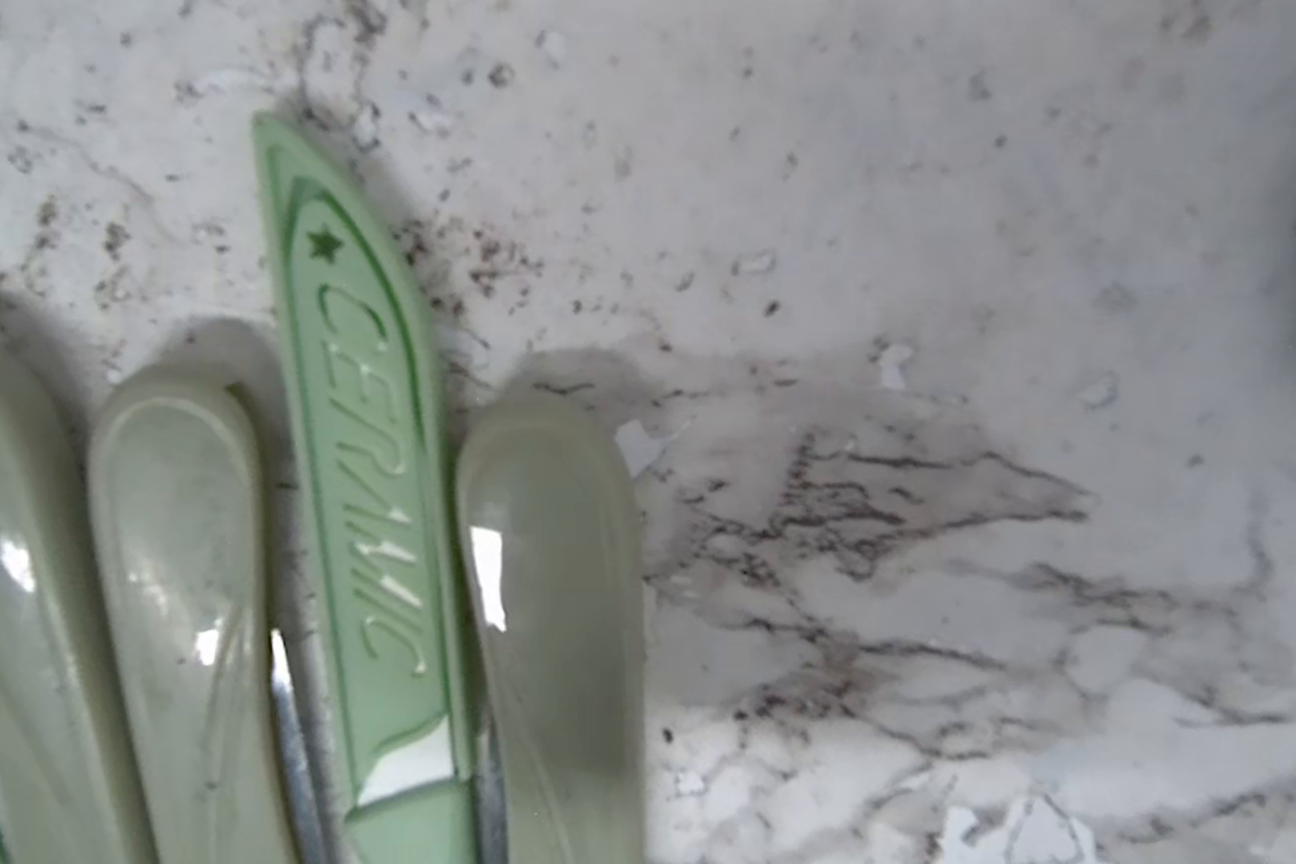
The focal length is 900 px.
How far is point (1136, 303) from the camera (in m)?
0.11
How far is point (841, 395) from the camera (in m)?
0.12
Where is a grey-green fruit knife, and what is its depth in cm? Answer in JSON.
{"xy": [357, 323], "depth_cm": 11.1}
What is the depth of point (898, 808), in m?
0.13
